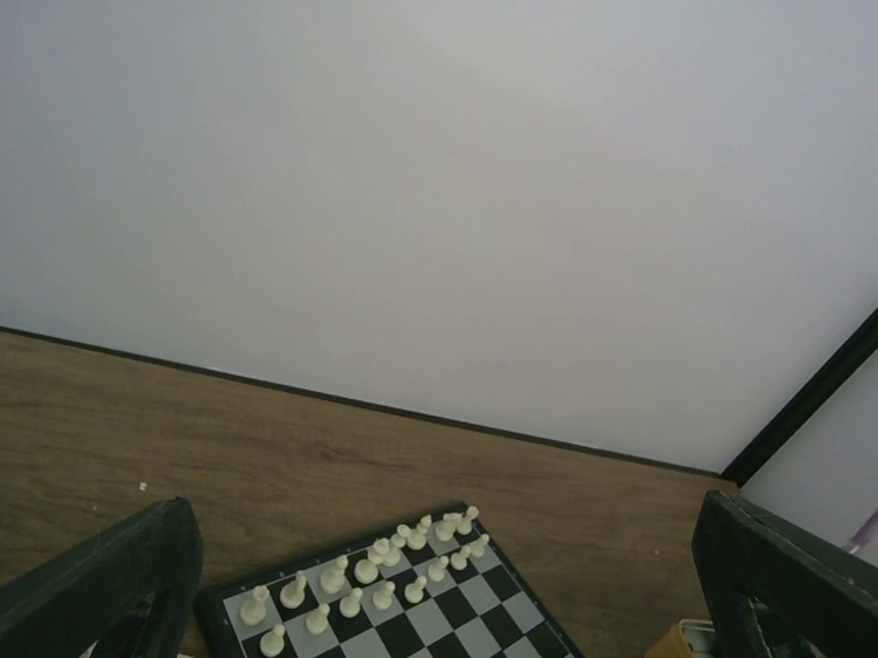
| depth to the board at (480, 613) (millimeters) | 468 |
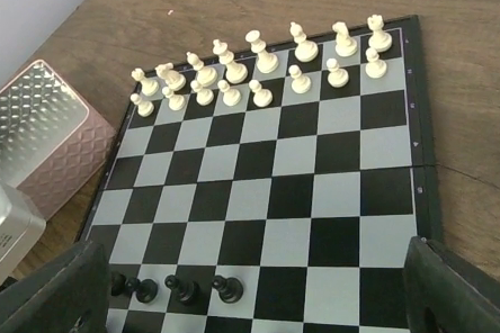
| depth to the small square chessboard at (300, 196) (millimeters) | 298 |
